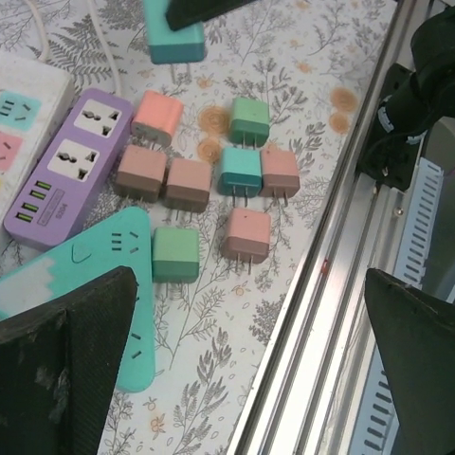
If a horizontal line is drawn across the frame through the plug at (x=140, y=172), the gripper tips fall below it.
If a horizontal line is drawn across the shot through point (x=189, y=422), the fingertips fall above it.
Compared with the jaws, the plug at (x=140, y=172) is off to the left.
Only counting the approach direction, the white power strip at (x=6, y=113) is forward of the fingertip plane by 20.0 centimetres.
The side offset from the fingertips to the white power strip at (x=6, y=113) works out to 21.4 centimetres left.
